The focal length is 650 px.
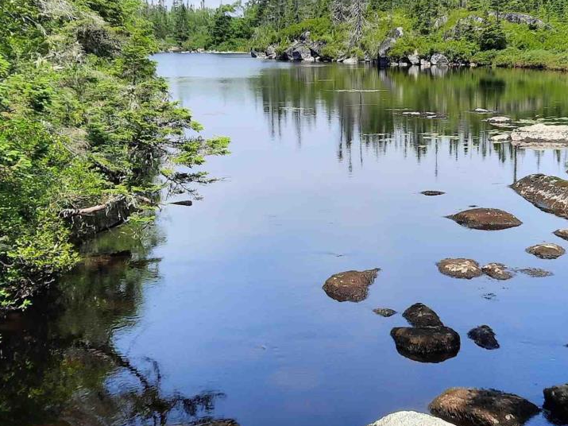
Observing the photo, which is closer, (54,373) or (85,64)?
(54,373)

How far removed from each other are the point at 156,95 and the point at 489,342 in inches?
748

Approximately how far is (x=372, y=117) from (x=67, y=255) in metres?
47.2

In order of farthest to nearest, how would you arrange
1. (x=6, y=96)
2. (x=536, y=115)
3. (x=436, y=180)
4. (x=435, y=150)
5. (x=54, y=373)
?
(x=536, y=115), (x=435, y=150), (x=436, y=180), (x=54, y=373), (x=6, y=96)

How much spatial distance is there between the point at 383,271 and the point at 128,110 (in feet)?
40.6

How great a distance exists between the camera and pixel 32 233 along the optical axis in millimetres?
19306

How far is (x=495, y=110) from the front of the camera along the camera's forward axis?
6470 cm

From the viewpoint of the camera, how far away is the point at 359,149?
167ft

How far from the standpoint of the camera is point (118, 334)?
872 inches

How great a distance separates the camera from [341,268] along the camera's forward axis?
26850mm

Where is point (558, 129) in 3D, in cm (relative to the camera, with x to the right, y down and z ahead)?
(2188, -668, 4885)

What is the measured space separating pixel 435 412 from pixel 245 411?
16.0ft

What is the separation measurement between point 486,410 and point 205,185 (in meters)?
28.3

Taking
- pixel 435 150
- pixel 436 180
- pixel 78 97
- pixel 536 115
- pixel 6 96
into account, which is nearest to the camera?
pixel 6 96

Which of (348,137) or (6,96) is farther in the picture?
(348,137)

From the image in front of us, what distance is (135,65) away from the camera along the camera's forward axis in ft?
99.6

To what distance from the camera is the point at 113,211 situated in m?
32.9

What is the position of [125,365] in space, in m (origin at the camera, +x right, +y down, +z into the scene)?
(-4.46, 4.39, 20.16)

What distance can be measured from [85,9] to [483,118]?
43706 mm

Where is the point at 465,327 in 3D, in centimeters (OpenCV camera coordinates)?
(609, 378, 2110)

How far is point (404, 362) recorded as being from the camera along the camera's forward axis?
1934cm

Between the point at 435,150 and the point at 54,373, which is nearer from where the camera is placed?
the point at 54,373

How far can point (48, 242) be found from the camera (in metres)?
19.7
